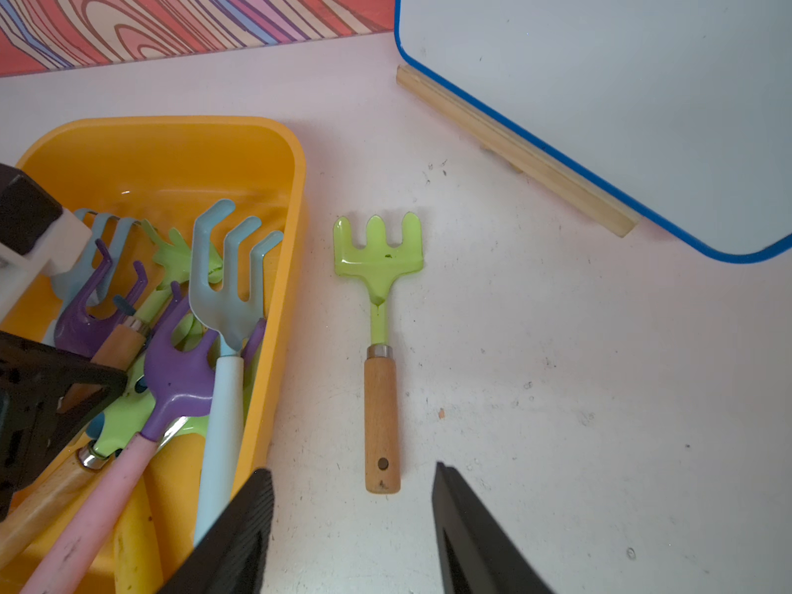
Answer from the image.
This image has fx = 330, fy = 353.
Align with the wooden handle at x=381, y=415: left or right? My answer: right.
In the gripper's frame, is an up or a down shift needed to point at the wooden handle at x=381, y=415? The gripper should go down.
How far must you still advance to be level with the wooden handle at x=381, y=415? 10.1 centimeters from the fingertips.
